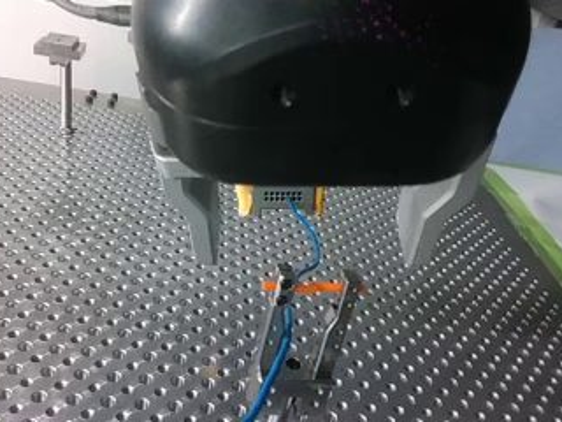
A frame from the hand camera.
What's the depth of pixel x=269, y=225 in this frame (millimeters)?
Roughly 543 millimeters
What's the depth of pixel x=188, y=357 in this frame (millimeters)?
Roughly 364 millimeters
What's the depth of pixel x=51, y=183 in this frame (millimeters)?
Roughly 532 millimeters
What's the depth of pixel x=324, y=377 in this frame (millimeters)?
Roughly 204 millimeters
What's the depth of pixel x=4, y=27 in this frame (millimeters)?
Roughly 907 millimeters
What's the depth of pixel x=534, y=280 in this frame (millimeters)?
Roughly 554 millimeters
